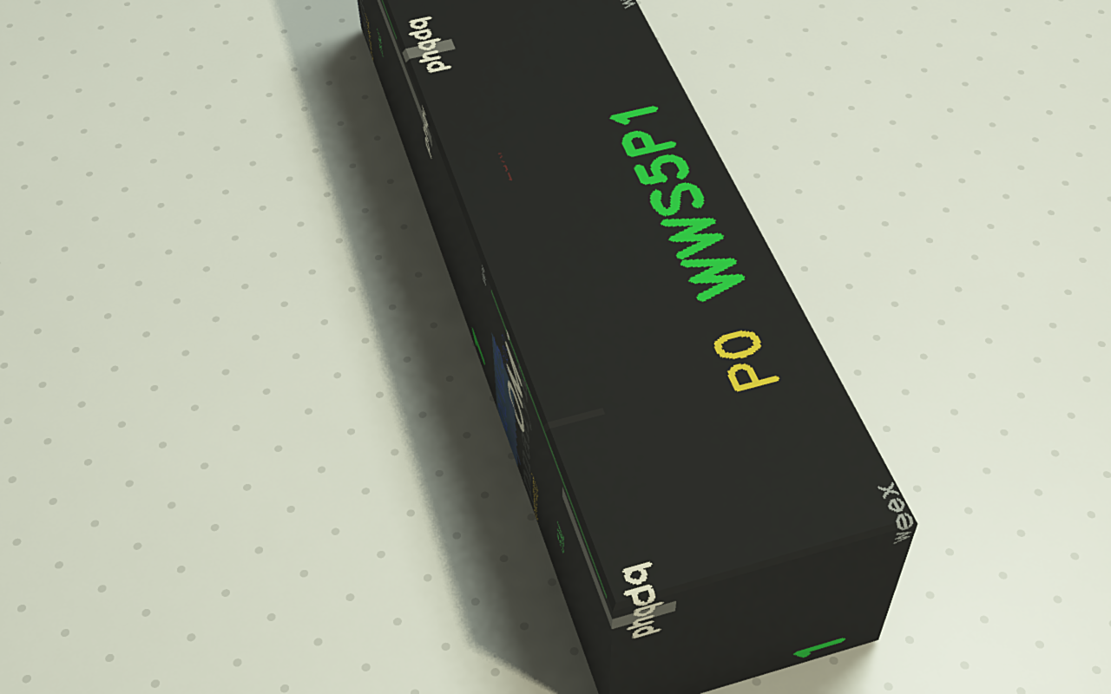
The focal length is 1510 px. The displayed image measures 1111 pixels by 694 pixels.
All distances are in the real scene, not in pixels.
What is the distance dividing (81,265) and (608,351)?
130mm

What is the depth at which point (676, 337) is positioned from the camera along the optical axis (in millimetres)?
255

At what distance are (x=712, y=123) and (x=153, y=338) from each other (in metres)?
0.133

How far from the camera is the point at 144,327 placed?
1.016 ft

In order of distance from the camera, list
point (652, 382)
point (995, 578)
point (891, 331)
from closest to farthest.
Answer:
point (652, 382) → point (995, 578) → point (891, 331)

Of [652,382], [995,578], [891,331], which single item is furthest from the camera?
[891,331]

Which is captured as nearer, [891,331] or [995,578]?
[995,578]

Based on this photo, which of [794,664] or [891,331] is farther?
[891,331]

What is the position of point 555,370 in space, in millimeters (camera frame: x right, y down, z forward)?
(0, 4, 251)

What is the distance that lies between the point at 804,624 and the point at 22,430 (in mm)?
155

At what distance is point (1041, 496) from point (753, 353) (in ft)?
0.230

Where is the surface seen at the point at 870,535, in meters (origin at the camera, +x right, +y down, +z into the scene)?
(0.048, 0.029, 0.231)

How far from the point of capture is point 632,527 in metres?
0.232

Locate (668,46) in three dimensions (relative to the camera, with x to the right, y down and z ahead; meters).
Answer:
(0.027, -0.072, 0.361)

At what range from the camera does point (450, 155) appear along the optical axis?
28.2 centimetres

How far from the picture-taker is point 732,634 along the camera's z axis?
24.3cm

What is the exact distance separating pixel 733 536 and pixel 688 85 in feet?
0.498

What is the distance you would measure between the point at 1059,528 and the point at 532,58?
135 mm

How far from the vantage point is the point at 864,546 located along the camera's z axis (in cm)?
23.3

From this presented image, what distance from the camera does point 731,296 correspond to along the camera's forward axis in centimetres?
26.0

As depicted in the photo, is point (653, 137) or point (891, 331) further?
point (891, 331)

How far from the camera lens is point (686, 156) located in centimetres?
28.1

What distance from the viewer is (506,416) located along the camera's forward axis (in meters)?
0.285
